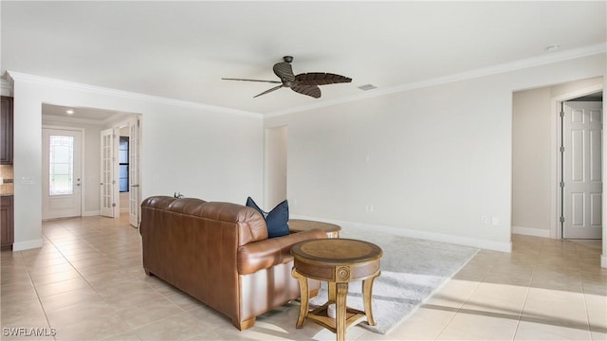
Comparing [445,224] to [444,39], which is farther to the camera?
[445,224]

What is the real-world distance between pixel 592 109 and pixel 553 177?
127cm

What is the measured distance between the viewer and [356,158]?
6.12m

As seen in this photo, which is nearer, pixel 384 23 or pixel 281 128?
pixel 384 23

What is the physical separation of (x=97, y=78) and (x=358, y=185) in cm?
485

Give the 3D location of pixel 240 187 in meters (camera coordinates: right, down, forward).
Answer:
(-1.55, 0.41, 7.48)

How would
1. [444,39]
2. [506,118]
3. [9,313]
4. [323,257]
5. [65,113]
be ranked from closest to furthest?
1. [323,257]
2. [9,313]
3. [444,39]
4. [506,118]
5. [65,113]

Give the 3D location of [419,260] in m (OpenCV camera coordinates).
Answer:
(1.48, 1.14, 3.89)

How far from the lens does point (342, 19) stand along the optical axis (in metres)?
3.00

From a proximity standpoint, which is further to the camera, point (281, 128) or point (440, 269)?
point (281, 128)

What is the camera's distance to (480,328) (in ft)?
7.44

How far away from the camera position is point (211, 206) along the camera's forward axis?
2443 millimetres

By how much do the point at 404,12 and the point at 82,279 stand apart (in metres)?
4.27

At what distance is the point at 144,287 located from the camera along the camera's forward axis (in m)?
3.04

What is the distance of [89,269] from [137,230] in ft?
7.86

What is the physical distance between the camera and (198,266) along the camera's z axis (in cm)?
253

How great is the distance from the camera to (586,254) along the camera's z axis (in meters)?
4.23

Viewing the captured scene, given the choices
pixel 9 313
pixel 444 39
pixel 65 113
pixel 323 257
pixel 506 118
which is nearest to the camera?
pixel 323 257

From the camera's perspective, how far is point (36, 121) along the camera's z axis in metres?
4.68

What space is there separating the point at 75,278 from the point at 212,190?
375cm

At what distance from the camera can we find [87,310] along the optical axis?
100 inches

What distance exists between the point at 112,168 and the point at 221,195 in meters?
2.89

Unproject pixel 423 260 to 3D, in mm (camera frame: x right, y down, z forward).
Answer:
(1519, 1147, 3859)
